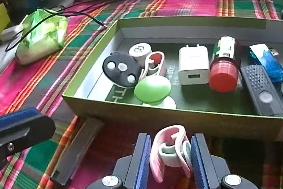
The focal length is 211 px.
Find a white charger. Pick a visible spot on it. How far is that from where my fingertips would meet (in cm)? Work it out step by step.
Where the fingertips would meet: pixel (170, 145), depth ≈ 12.9 cm
White charger: pixel (193, 65), depth ≈ 21.2 cm
Ahead = object depth - fingertip depth = 21.2 - 12.9 = 8.3 cm
Right of the fingertips ≈ 2.4 cm
Down from the fingertips ≈ -5.8 cm
Total distance = √(ahead² + right² + down²) = √(8.3² + 2.4² + (-5.8)²) = 10.4 cm
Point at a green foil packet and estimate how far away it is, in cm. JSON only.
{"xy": [43, 37], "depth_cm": 30.3}
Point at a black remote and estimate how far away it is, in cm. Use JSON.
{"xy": [264, 90], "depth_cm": 17.2}
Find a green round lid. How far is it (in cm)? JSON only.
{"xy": [153, 90], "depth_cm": 18.1}
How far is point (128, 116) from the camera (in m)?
0.183
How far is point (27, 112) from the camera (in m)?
0.135
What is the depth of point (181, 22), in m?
0.264
